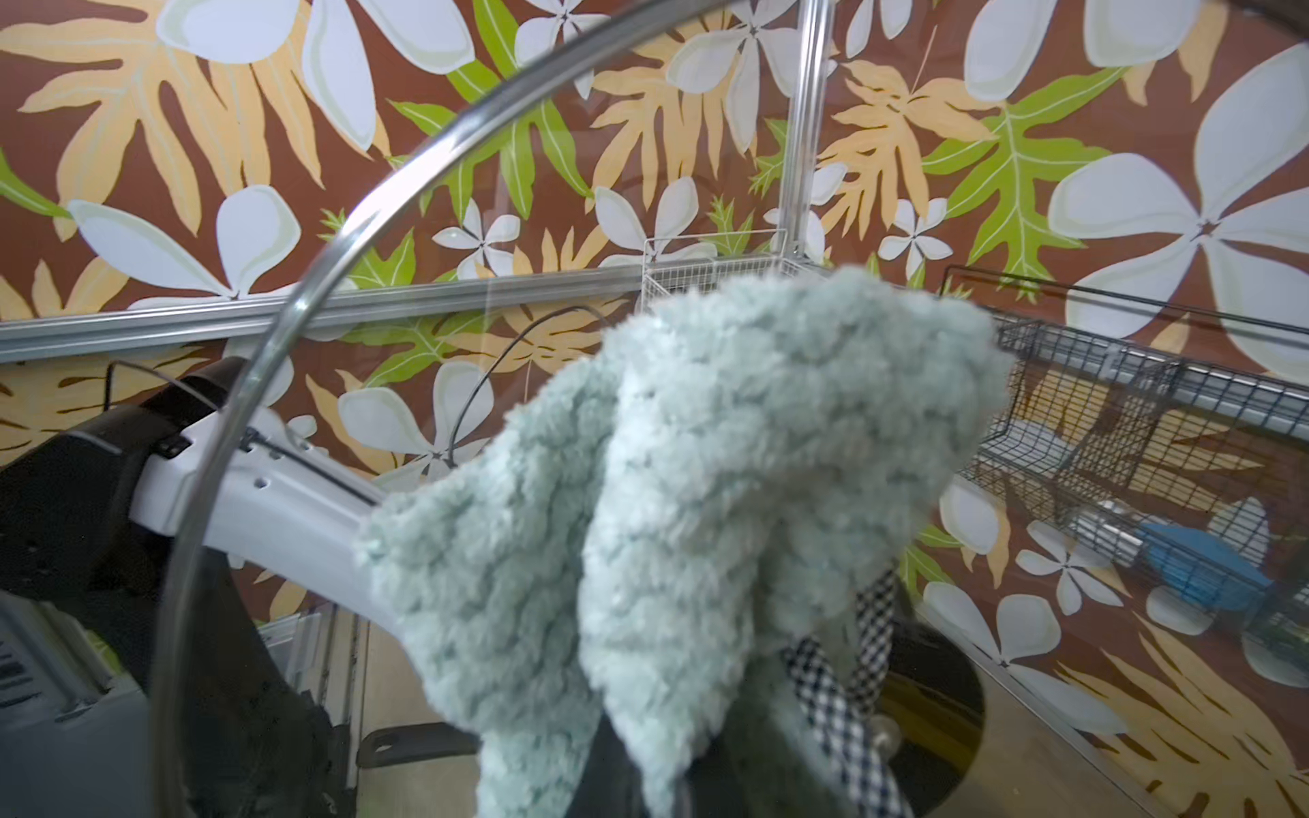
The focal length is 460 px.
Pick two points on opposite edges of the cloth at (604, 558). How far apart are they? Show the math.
Physical size ≈ 8.4 cm
Edges: (374, 585), (924, 522)
Size in the image = √((924 - 374)² + (585 - 522)²) = 554 px
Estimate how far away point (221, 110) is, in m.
0.431
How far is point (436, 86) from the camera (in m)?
0.498
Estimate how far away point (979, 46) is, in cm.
49.4
